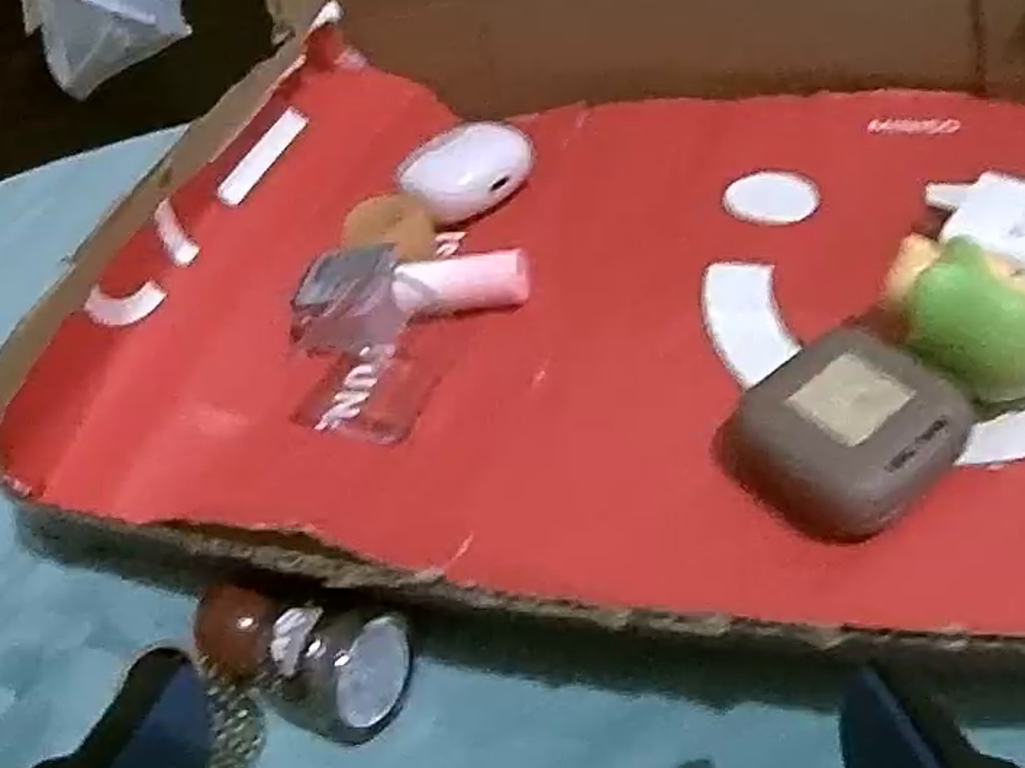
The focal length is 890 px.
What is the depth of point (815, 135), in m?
0.317
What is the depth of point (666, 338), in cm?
25.6
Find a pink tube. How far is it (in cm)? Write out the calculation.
Location: (496, 280)
Endpoints: (398, 291), (528, 276)
Span in the image = √((528 - 398)² + (291 - 276)²) = 131 px
Actual span ≈ 4.3 cm
Depth = focal length × actual span / span in the image = 890 × 4.3 / 131 = 29.2 cm
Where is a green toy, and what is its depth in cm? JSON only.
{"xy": [970, 313], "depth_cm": 18.8}
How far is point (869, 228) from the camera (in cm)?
27.3
